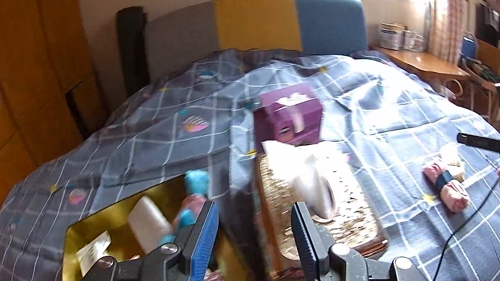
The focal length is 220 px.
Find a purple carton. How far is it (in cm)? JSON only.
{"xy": [289, 114], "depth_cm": 31.2}
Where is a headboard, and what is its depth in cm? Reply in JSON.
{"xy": [311, 22], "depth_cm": 89.0}
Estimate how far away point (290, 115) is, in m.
0.313
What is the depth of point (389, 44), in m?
1.102
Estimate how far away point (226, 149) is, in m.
0.438
